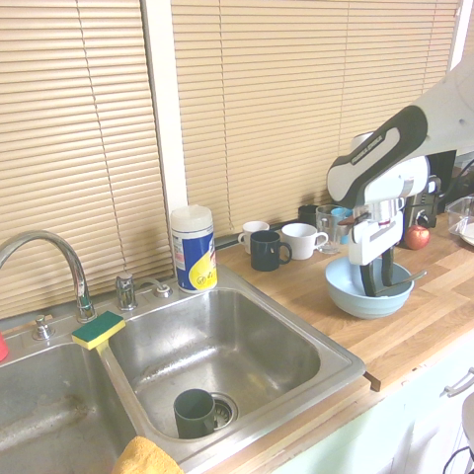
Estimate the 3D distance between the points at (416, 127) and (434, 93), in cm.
4.8
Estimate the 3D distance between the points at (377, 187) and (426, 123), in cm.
17.3
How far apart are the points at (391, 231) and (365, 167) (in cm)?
28.8
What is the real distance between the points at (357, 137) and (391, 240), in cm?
24.3
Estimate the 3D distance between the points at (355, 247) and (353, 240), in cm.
1.5
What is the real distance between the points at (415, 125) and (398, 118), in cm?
3.1
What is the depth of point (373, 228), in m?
0.802
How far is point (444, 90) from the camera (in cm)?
50.8
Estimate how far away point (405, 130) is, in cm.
54.7
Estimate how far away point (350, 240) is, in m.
0.795
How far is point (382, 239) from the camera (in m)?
0.834
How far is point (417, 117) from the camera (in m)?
0.532
